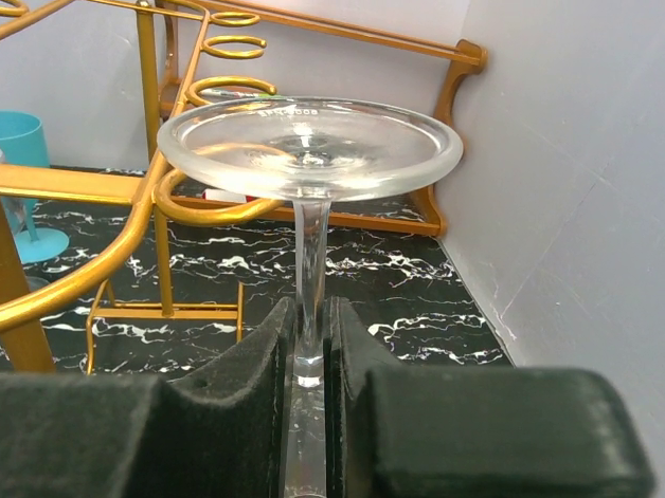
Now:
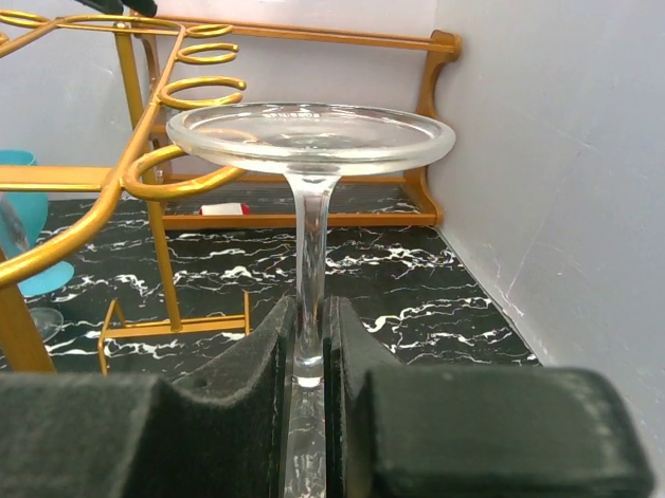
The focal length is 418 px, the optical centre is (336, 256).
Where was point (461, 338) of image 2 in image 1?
[451, 356]
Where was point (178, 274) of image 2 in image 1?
[175, 257]
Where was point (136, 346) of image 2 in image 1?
[125, 327]
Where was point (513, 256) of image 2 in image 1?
[512, 278]
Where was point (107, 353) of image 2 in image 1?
[95, 332]
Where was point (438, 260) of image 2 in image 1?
[437, 272]
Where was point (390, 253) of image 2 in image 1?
[390, 259]
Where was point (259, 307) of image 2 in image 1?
[254, 300]
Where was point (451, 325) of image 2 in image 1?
[443, 340]
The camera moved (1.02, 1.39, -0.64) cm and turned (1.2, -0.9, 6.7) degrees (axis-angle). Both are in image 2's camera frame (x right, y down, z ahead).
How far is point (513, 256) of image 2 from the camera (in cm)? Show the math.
Match in image 1: (512, 278)
Lens distortion: small
Without the rotation = (512, 278) rotated by (-1.2, 0.9, -6.7) degrees = (522, 266)
Parallax in y = 266 − 256 = 10 px
Pixels from centre = 266 − 256 = 10 px
Depth = (focal length × move down − pixels from centre × move ahead) / parallax = (418 × 1.39 − 10 × (-0.64)) / 10 = (581.02 − (-6.4)) / 10 = 587.42 / 10 = 58.7 cm
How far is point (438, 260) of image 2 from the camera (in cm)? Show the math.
Match in image 1: (437, 272)
Lens distortion: small
Without the rotation = (437, 272) rotated by (-1.2, 0.9, -6.7) degrees = (446, 268)
Parallax in x = 446 − 438 = 8 px, too small to triangulate
Depth ≈ 65.9 cm
